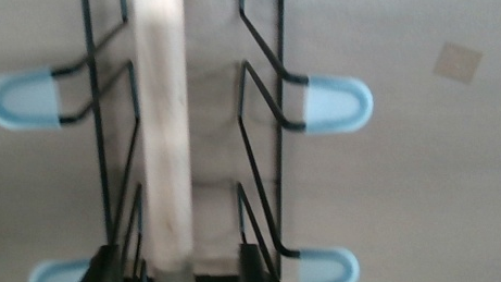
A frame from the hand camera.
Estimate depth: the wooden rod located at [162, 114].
About 15.0 cm.

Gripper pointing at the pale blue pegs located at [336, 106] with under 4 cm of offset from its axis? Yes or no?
no

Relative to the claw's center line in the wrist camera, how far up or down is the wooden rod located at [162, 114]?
Estimate: 6.1 cm up.

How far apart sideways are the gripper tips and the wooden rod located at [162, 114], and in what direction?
My estimate is 0.5 cm to the left.

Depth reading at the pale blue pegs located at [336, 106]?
Around 16.1 cm.

